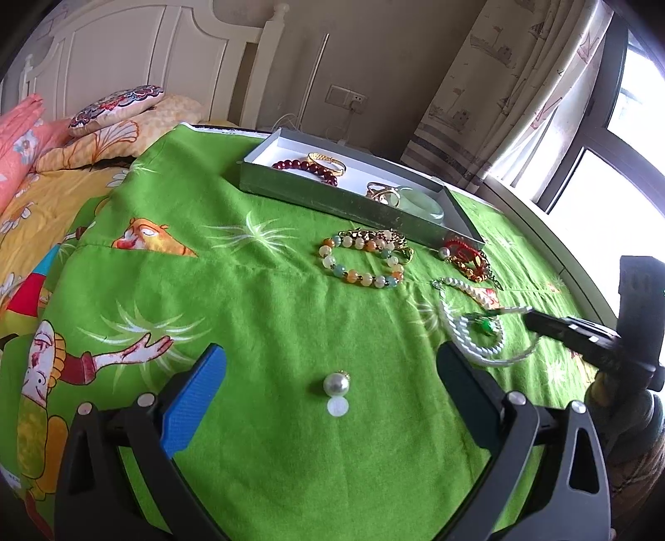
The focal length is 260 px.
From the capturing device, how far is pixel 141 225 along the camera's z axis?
0.16 meters

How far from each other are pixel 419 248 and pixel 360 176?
0.16 m

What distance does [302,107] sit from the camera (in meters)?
0.90

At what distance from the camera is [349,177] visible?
34.8 centimetres

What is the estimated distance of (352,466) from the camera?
102 millimetres

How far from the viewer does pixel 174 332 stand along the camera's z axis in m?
0.12

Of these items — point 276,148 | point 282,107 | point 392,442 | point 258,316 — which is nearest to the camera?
point 392,442

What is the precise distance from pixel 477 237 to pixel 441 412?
0.24 meters

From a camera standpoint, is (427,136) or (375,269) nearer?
(375,269)

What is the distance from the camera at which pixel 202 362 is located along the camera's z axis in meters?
0.09

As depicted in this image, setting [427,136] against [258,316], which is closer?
[258,316]

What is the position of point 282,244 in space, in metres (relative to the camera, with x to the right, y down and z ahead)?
(-0.039, -0.024, 0.203)

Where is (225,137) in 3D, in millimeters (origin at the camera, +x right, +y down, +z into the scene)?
(-170, -217, 343)

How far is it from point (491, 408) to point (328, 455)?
0.08m

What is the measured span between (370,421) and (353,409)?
0.039 ft

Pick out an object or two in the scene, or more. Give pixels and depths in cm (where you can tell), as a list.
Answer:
- dark red bead bracelet (308, 169)
- small white disc (337, 407): 12.5 cm
- gold bangle (326, 160)
- small gold cap (346, 374): 13.7 cm
- white floor (353, 181): 34.0 cm
- pale green jade bangle (416, 202)

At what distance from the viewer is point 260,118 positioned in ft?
2.98

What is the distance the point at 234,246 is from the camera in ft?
0.60
